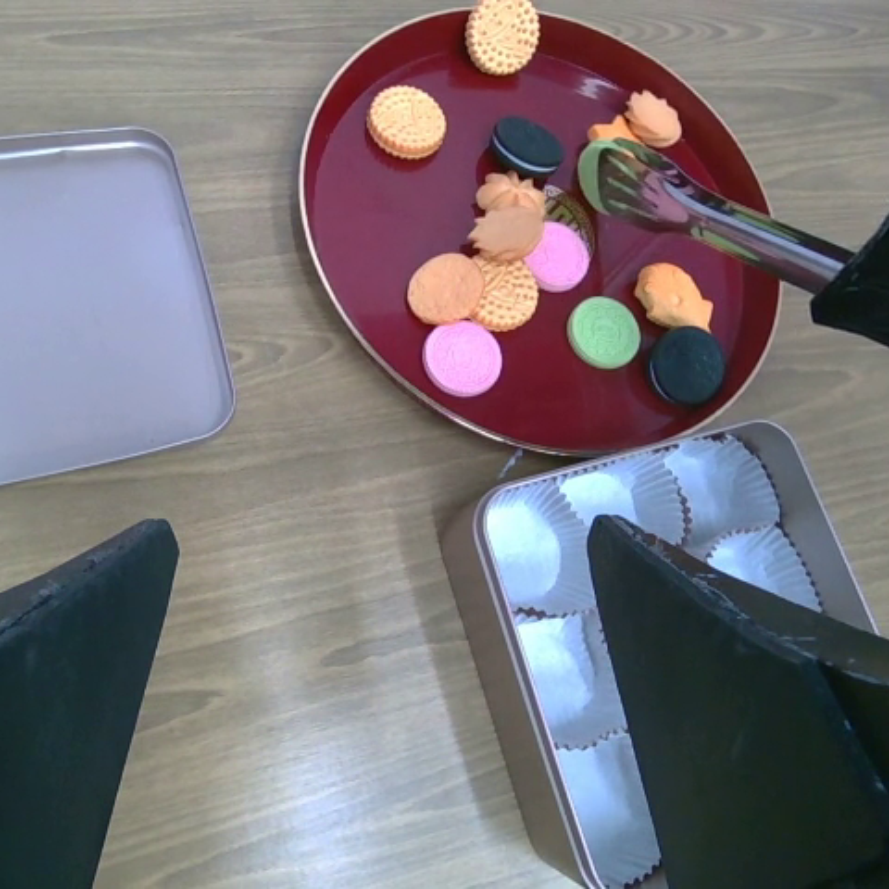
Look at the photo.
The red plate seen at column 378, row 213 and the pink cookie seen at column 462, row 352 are 0.098 m apart.
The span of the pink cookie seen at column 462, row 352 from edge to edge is 0.043 m.
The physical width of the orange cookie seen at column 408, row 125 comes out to 0.048 m.
